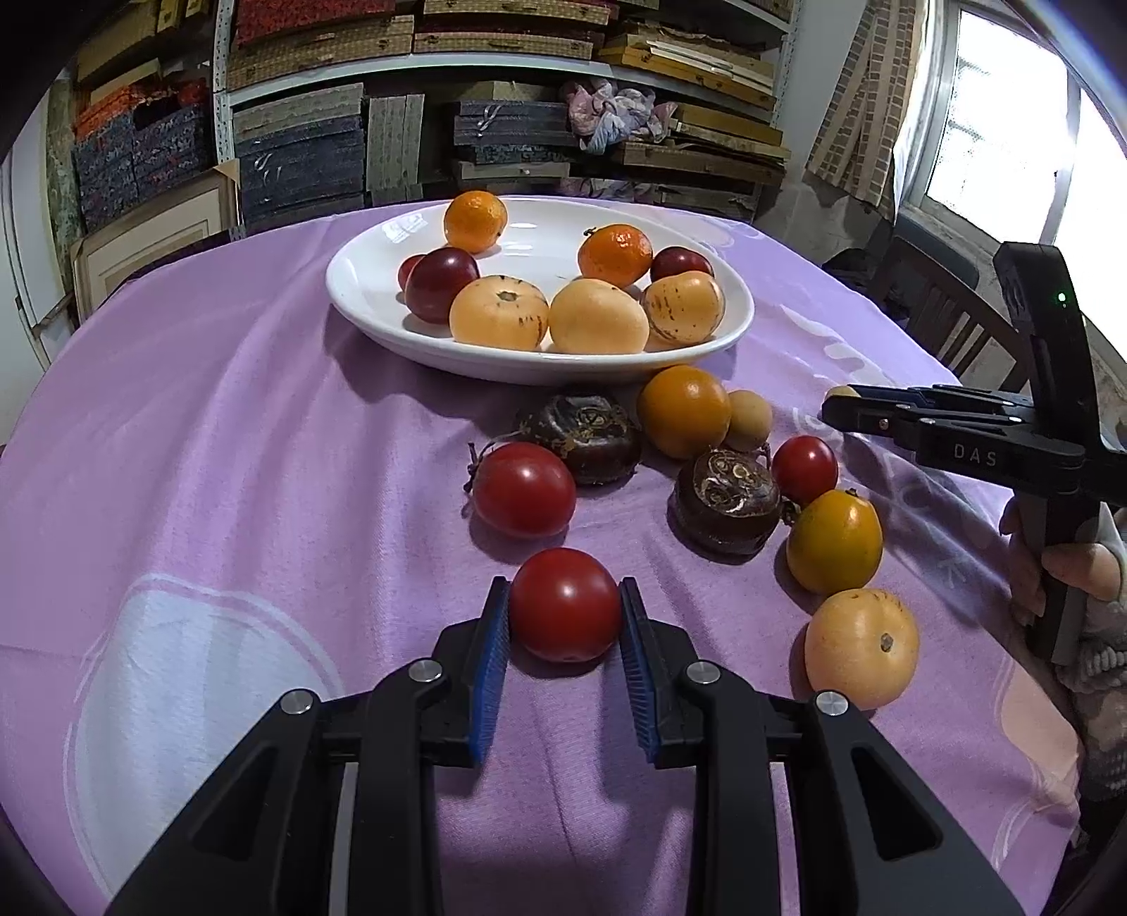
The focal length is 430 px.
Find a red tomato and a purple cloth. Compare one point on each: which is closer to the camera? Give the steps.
Red tomato: pixel (565, 605), depth ≈ 10.3 cm
Purple cloth: pixel (211, 423), depth ≈ 14.6 cm
Comparison: 10.3 < 14.6
Answer: red tomato
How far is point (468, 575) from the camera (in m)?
0.135
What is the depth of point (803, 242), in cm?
134.0
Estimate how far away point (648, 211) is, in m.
0.475
